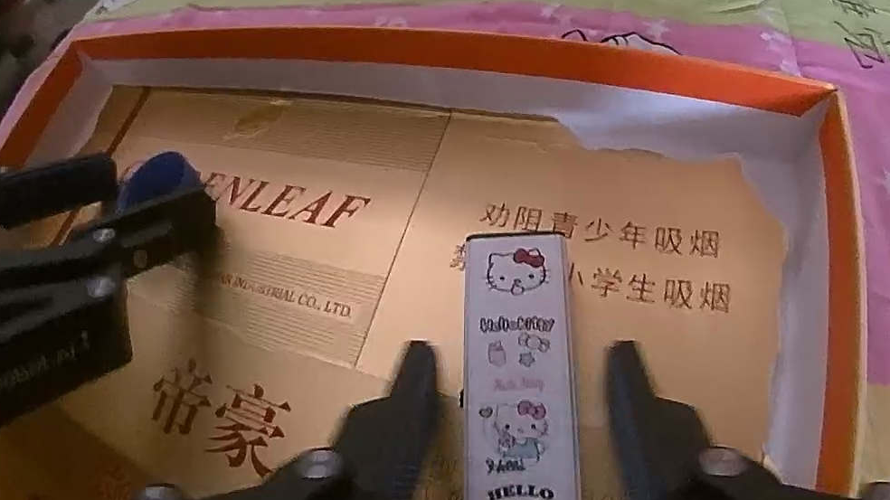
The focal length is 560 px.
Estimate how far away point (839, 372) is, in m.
0.100
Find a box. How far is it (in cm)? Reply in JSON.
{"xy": [830, 226], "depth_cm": 12.1}
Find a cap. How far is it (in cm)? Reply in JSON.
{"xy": [156, 176], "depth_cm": 15.8}
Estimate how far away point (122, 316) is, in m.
0.096
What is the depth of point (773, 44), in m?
0.184
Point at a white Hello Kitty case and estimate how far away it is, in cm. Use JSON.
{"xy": [523, 398], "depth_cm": 11.4}
